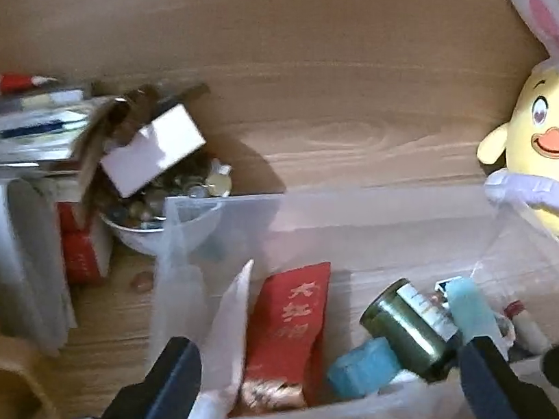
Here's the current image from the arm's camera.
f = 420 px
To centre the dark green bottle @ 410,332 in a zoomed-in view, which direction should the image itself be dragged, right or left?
Left
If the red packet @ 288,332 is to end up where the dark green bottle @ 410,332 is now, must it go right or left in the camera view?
Right
